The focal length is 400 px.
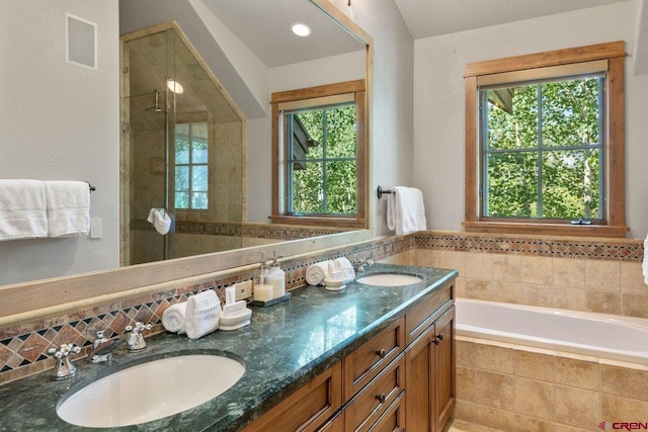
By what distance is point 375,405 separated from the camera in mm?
1382

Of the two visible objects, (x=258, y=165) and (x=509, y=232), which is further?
(x=509, y=232)

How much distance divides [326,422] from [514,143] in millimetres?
2730

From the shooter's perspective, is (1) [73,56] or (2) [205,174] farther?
(2) [205,174]

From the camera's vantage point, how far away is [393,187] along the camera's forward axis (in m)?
2.84

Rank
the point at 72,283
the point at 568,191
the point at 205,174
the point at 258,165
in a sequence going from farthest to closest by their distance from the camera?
the point at 568,191
the point at 258,165
the point at 205,174
the point at 72,283

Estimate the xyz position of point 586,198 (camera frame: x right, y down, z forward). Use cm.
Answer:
(189, -12, 288)

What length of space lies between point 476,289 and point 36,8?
3144mm

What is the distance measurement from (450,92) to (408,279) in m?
1.85

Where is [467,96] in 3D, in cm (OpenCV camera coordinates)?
(114, -95, 321)

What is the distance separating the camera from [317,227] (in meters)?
2.16

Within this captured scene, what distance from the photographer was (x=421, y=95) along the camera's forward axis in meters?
3.40

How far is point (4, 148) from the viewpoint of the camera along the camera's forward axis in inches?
35.4

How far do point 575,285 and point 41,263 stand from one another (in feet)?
10.3

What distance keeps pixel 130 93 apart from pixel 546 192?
2.90m

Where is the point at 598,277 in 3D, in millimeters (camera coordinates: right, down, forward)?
(1915, 430, 2797)

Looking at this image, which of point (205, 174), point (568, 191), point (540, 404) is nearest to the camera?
point (205, 174)

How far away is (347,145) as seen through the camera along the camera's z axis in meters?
2.44

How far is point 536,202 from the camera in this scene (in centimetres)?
304

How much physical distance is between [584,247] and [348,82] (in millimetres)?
2009

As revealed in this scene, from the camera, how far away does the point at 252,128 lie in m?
1.75

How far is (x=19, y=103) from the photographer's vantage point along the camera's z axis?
0.92 m

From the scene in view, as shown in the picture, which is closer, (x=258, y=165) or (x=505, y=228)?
(x=258, y=165)
